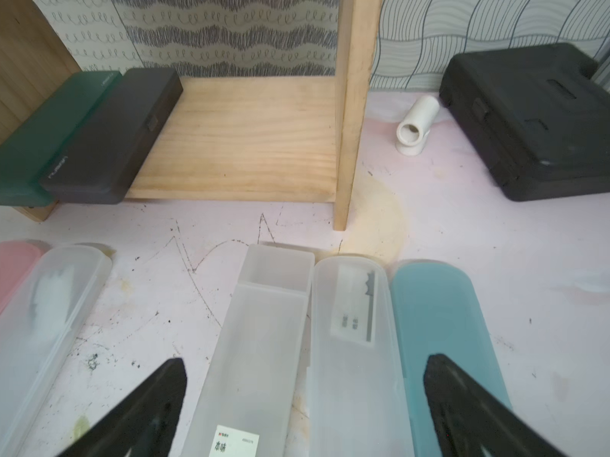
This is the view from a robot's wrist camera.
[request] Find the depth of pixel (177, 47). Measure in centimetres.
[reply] About 46.8 centimetres.
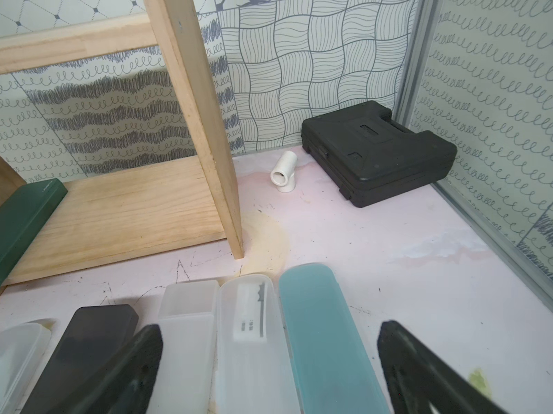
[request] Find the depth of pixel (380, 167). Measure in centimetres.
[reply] About 37.4 centimetres.
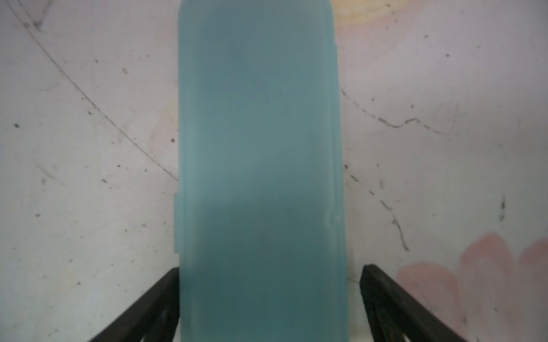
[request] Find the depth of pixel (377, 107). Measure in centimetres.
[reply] About 10.7 centimetres.
